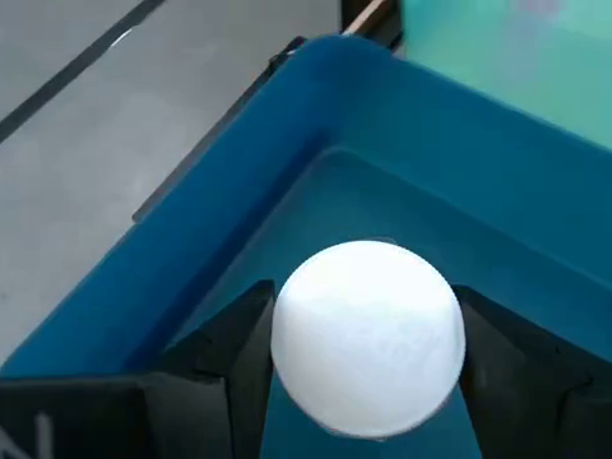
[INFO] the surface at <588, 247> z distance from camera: 7.2 inches
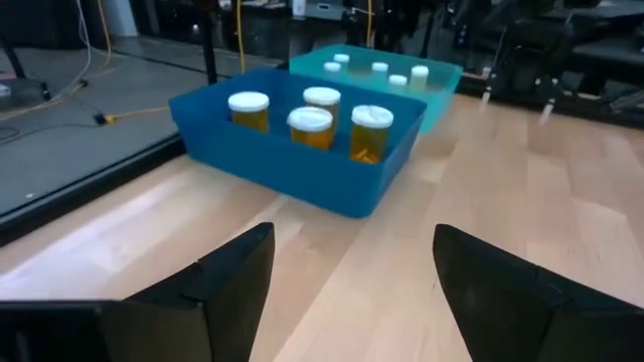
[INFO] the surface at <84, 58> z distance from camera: 132.8 inches
